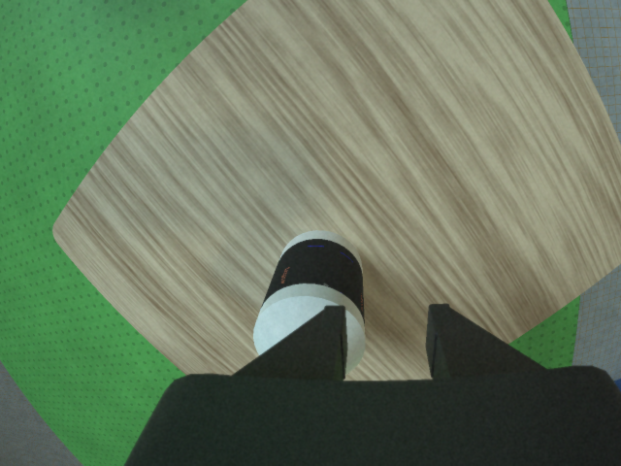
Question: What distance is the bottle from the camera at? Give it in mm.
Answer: 193 millimeters.

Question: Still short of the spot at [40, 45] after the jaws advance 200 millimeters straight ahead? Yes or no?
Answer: No.

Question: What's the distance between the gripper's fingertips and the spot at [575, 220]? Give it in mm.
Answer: 210 millimeters.

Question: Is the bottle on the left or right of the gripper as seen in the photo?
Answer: Left.

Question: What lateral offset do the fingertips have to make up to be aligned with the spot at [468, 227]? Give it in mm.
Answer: 63 millimeters right.

